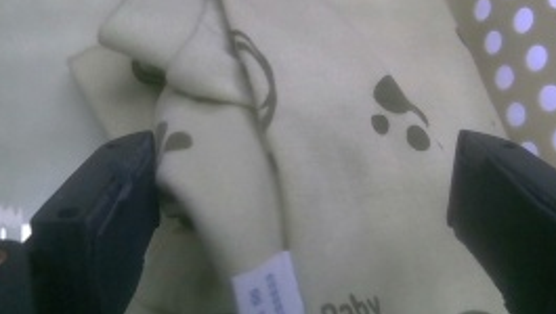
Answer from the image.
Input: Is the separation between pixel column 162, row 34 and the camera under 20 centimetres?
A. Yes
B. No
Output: A.
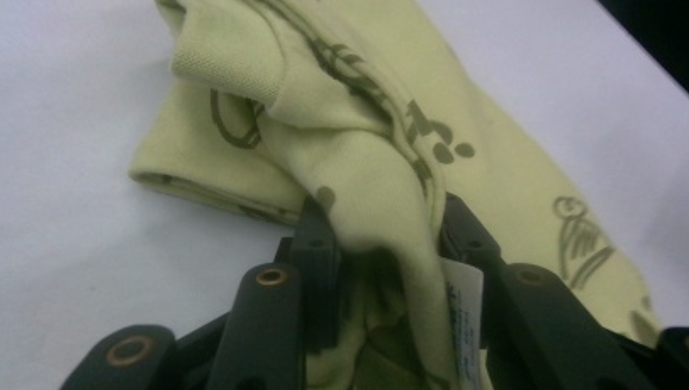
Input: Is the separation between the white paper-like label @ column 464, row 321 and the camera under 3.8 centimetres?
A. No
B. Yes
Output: A.
